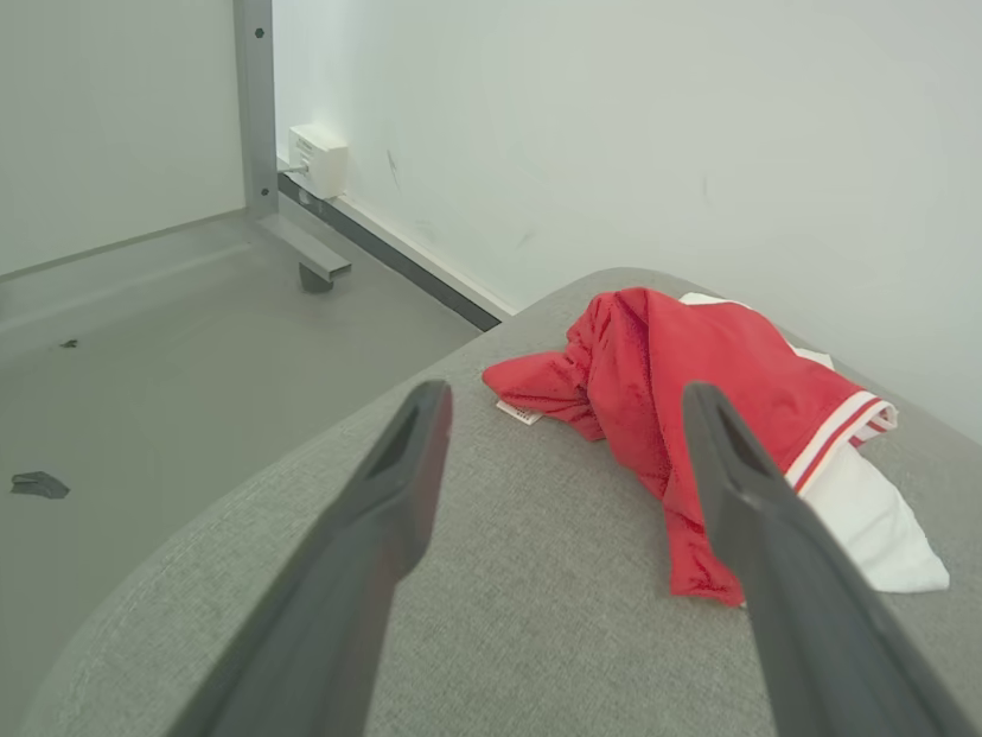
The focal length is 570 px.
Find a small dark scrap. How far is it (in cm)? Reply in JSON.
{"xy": [39, 484], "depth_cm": 58.4}
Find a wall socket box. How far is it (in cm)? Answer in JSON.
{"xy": [319, 158], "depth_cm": 88.0}
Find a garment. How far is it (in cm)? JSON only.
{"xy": [743, 370], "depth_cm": 26.8}
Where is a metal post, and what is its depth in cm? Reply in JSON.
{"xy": [254, 96], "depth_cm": 73.5}
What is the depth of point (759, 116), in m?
0.557
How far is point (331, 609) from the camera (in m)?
0.067
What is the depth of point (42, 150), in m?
0.596
